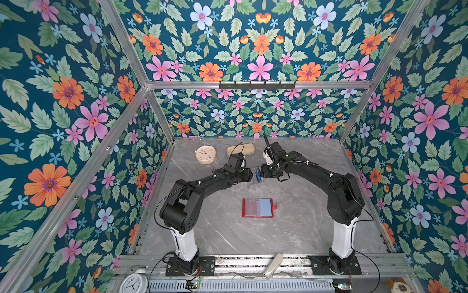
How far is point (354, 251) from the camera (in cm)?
65.5
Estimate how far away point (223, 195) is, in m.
0.976
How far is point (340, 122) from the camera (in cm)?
116.6
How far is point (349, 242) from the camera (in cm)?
60.0
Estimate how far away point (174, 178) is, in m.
1.030
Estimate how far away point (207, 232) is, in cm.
85.3
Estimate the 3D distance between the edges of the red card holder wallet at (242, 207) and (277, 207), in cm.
18.4
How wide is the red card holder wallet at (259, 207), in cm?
10.1
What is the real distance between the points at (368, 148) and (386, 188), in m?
0.237
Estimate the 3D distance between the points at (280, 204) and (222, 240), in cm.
33.7
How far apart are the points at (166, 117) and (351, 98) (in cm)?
112.4
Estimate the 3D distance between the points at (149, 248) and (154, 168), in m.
0.460
